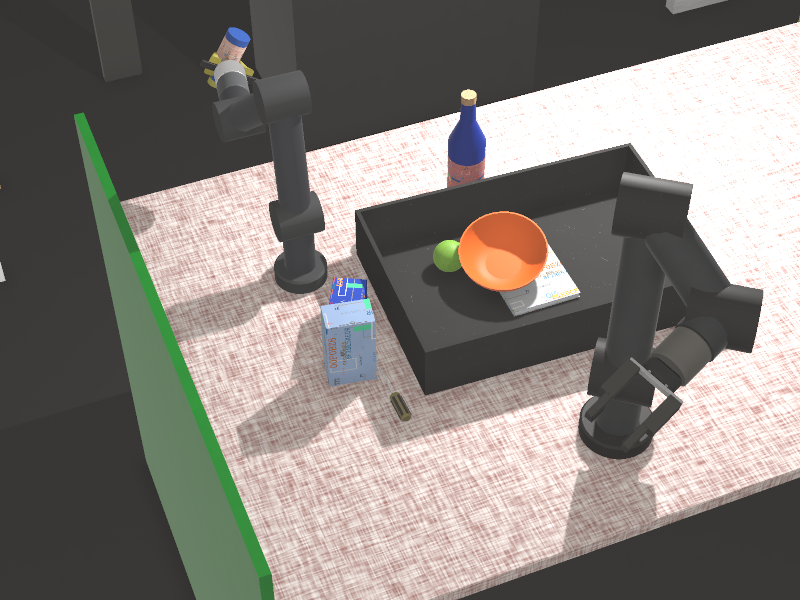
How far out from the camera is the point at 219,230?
10.067ft

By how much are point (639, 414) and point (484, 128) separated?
0.910 meters

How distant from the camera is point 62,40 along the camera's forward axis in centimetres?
497.6

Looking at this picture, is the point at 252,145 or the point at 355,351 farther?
the point at 252,145

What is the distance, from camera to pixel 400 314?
2.782m

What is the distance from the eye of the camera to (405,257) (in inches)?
118.37

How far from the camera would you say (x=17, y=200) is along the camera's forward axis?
174.35 inches

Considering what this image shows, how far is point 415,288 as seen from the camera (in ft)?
9.665

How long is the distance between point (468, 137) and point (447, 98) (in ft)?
5.702

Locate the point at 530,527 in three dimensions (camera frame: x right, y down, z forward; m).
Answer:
(0.224, 0.391, 2.553)

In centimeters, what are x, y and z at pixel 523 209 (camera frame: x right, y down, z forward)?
(25.6, -18.8, 308.6)

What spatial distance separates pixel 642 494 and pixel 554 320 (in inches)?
14.15

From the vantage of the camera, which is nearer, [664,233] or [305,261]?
[664,233]

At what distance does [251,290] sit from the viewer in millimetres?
2949

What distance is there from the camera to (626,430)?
263.8 cm

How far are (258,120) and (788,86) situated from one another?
130.4 centimetres

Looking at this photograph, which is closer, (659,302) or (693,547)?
(659,302)
